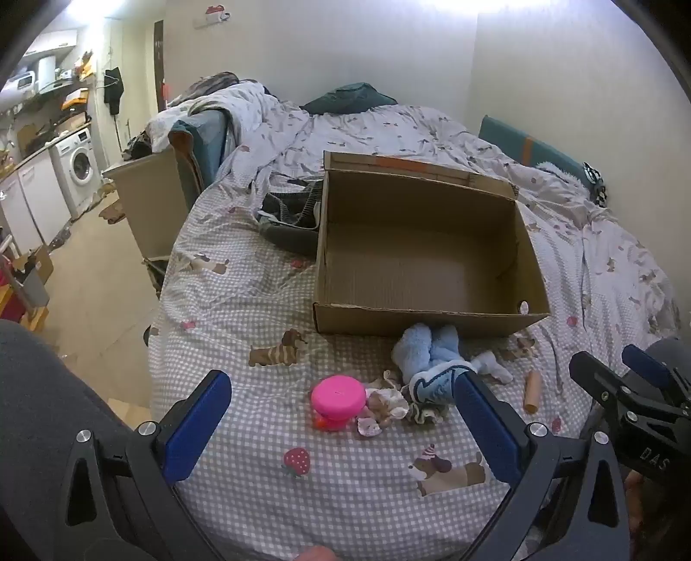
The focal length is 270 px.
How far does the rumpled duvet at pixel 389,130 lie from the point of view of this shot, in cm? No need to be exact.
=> ~111 cm.
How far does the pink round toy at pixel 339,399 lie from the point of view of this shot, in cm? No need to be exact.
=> ~20 cm.
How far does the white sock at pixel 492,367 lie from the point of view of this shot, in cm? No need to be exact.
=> ~26 cm.
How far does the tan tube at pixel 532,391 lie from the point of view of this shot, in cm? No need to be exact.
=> ~24 cm.
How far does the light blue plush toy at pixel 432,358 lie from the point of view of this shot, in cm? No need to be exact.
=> ~25 cm.
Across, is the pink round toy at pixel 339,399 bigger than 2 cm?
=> Yes.
